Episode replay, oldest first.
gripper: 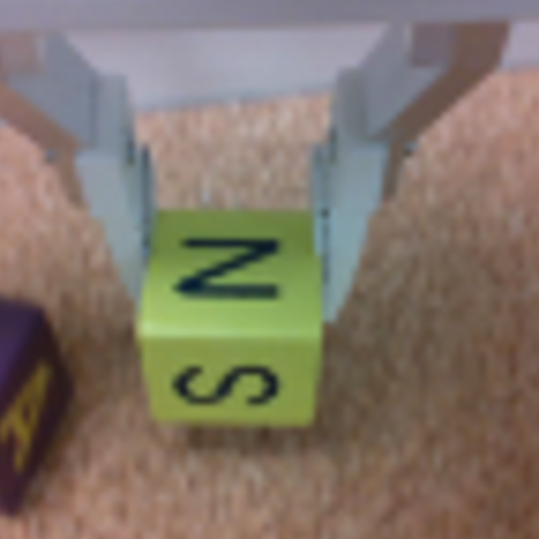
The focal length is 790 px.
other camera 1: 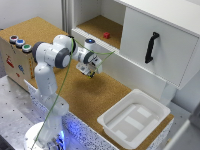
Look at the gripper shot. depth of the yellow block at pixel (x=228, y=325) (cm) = 15.3
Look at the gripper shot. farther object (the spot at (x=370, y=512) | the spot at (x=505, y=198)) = spot at (x=505, y=198)
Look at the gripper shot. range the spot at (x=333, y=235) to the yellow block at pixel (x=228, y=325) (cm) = 2.7
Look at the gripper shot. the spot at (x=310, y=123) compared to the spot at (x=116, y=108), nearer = spot at (x=116, y=108)
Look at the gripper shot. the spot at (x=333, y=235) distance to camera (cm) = 15.5
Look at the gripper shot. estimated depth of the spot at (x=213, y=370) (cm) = 16.2
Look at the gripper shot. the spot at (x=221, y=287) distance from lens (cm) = 15.8
